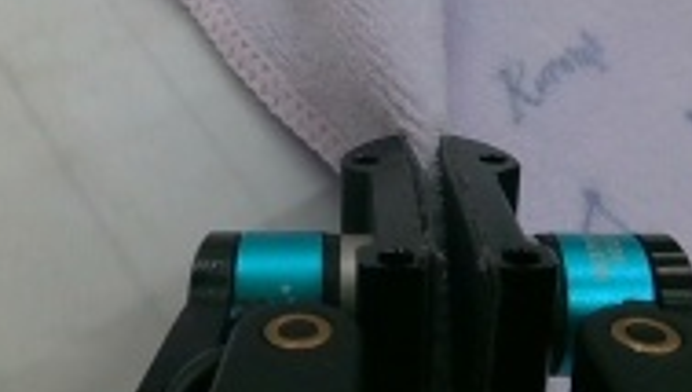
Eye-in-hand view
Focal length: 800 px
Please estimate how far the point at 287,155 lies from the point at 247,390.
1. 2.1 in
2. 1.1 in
1.
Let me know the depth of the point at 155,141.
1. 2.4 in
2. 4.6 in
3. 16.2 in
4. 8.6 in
2.
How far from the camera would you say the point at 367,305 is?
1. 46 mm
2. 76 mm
2.
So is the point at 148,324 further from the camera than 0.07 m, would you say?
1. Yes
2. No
1.
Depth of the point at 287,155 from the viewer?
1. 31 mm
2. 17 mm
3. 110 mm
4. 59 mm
3.
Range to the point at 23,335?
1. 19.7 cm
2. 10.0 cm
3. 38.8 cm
2.
